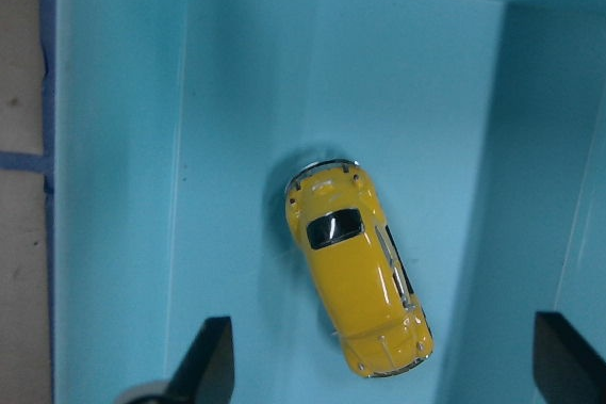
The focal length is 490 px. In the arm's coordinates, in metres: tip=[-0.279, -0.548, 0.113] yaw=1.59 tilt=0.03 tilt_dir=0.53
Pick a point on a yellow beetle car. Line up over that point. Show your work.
Yellow beetle car: at (334, 214)
Spot straight below the gripper: (366, 252)
Offset right in the picture ≈ -0.015 m
Offset up in the picture ≈ 0.017 m
Picture right, in the arm's axes = (cos(yaw), sin(yaw)) = (cos(1.59), sin(1.59)) = (-0.019, 1.000)
Picture up, in the arm's axes = (-sin(yaw), cos(yaw)) = (-1.000, -0.019)
Move = offset right · picture right + offset up · picture up = -0.015 · (-0.019, 1.000) + 0.017 · (-1.000, -0.019) = (-0.017, -0.015) m
New position = tip + move = (-0.279, -0.548) + (-0.017, -0.015) = (-0.296, -0.563) m
Distance to move = √((-0.017)² + (-0.015)²) = 0.023 m
Lined up already (within 0.02 m)? 0.023 ≥ 0.02, so no
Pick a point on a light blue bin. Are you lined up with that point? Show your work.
Light blue bin: at (491, 60)
Spot straight below the gripper: (366, 252)
Offset right in the picture ≈ 0.069 m
Offset up in the picture ≈ 0.091 m
Picture right, in the arm's axes = (cos(yaw), sin(yaw)) = (cos(1.59), sin(1.59)) = (-0.019, 1.000)
Picture up, in the arm's axes = (-sin(yaw), cos(yaw)) = (-1.000, -0.019)
Move = offset right · picture right + offset up · picture up = 0.069 · (-0.019, 1.000) + 0.091 · (-1.000, -0.019) = (-0.092, 0.067) m
New position = tip + move = (-0.279, -0.548) + (-0.092, 0.067) = (-0.371, -0.481) m
Distance to move = √((-0.092)² + 0.067²) = 0.114 m
Lined up (within 0.02 m)? 0.114 ≥ 0.02, so no
